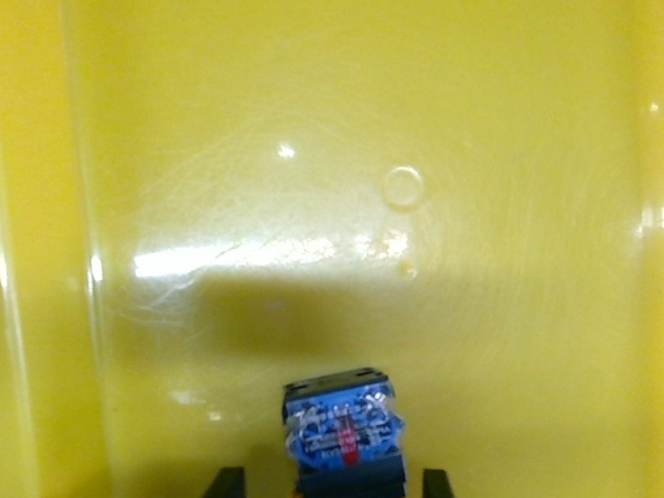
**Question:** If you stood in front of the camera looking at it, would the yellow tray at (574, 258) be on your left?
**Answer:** yes

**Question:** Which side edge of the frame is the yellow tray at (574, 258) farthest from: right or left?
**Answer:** left

